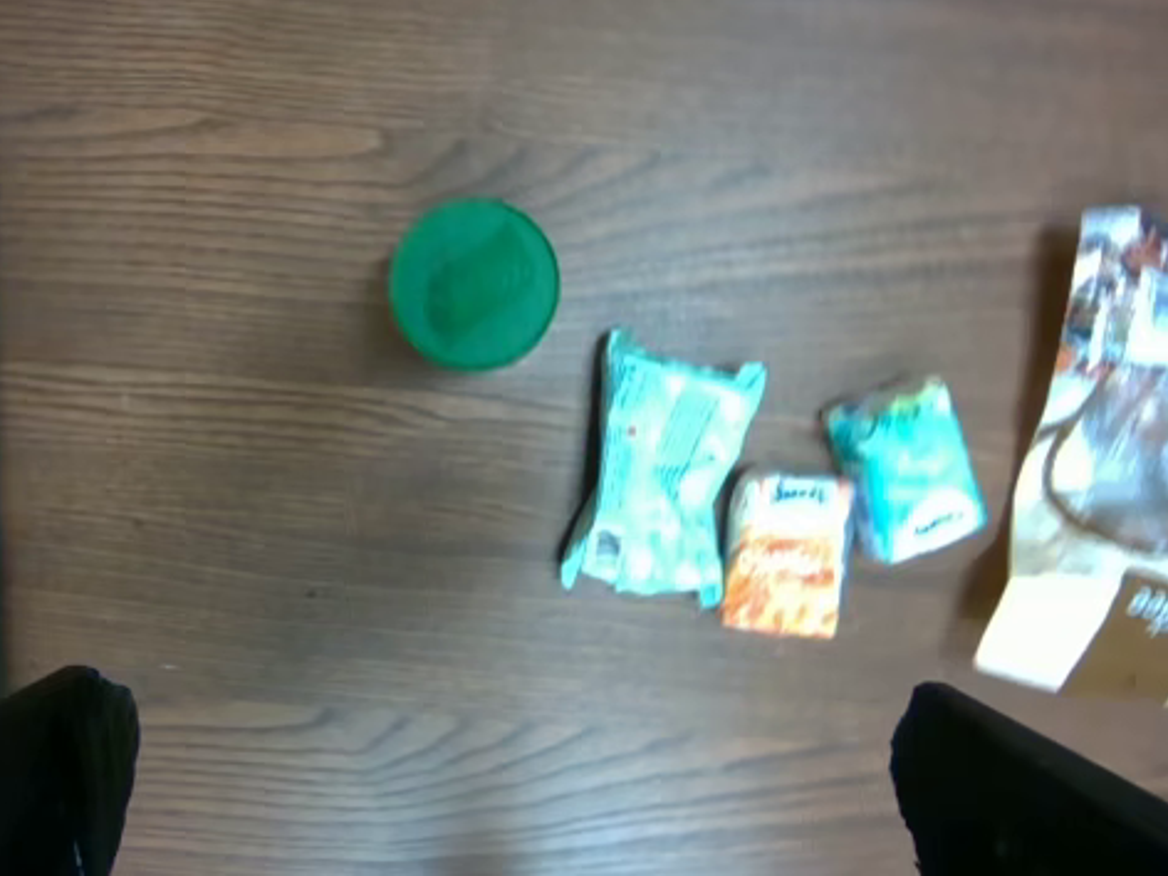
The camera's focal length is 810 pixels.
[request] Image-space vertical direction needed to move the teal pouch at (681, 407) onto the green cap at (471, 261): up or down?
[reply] up
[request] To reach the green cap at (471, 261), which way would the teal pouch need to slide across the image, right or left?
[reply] left
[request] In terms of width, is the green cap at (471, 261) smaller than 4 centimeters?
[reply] no
